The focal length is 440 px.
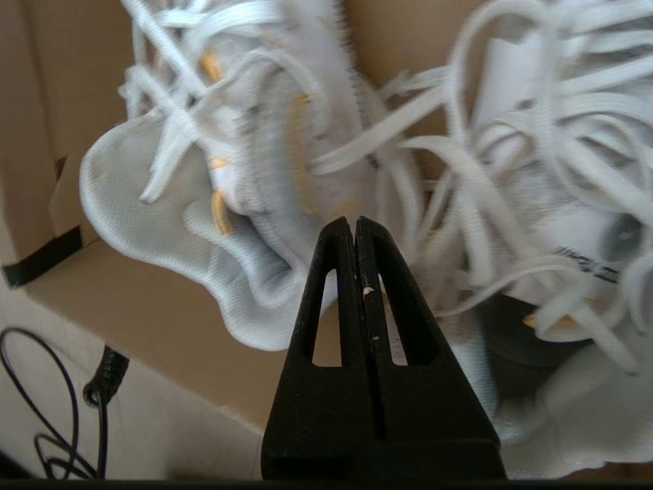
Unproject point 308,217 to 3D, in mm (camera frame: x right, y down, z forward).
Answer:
(-6, -9, 147)

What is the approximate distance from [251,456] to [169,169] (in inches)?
16.83

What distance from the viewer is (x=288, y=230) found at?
14.5 centimetres

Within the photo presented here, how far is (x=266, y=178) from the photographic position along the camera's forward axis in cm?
13.5

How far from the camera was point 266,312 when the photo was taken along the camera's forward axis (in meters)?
0.16

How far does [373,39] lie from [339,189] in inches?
3.25

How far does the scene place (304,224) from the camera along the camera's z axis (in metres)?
0.15

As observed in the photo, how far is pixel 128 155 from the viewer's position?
15.6cm

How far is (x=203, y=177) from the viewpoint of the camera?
16.3 cm

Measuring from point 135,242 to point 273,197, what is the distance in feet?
0.18

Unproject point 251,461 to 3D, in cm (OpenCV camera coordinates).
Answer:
(-8.6, 24.7, 49.3)

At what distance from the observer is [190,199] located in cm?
16.4

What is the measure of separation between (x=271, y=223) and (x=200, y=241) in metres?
0.04

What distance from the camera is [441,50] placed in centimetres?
18.1

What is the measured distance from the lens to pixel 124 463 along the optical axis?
0.64 meters

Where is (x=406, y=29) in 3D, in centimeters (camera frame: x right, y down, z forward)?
(3.3, -9.1, 18.4)
